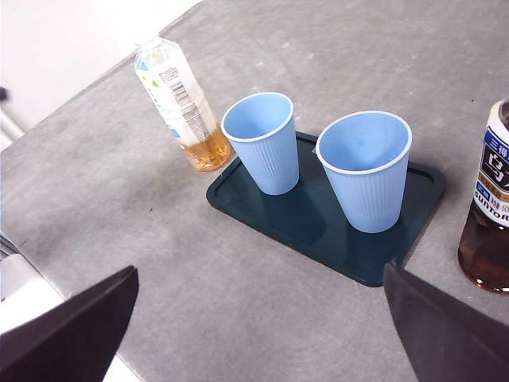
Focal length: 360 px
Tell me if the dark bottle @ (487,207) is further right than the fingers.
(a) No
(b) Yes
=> b
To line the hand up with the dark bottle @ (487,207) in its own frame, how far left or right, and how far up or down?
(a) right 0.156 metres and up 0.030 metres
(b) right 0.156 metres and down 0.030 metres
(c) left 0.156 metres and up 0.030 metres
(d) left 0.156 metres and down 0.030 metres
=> b
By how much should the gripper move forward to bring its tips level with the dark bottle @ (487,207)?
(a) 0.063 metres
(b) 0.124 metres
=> b
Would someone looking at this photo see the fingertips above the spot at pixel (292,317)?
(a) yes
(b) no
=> a
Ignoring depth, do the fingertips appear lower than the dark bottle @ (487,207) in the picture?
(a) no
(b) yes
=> b
